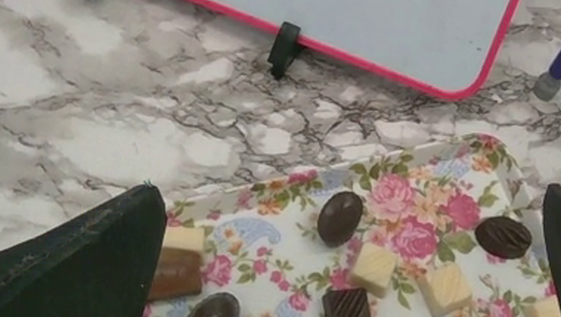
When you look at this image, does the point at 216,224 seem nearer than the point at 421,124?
Yes

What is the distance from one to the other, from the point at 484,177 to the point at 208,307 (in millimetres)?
204

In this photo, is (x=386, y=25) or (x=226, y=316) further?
(x=386, y=25)

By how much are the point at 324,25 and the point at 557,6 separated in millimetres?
222

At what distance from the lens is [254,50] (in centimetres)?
48.1

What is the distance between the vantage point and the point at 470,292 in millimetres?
381

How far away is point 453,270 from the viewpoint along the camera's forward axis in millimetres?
387

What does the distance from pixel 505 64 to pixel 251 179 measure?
221 mm

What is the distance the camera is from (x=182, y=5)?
0.50 metres

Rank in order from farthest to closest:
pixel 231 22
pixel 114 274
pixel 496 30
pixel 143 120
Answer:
pixel 231 22
pixel 143 120
pixel 496 30
pixel 114 274

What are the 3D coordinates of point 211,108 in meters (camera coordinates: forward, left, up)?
(0.457, 0.046, 0.036)

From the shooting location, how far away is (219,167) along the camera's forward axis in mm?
436

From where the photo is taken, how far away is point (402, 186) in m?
0.43

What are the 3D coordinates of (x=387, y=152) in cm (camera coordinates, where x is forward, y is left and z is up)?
(44.5, -7.6, 0.4)

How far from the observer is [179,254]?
384 millimetres

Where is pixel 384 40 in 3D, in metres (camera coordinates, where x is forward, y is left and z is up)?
(0.434, -0.072, 0.082)

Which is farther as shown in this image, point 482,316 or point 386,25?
point 386,25

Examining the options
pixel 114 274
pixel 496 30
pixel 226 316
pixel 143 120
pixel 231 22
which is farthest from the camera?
pixel 231 22

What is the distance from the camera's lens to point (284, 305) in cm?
38.9

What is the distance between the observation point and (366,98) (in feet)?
1.52

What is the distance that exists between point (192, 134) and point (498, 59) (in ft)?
0.79

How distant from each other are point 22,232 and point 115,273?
0.31 meters

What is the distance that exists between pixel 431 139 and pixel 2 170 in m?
0.28
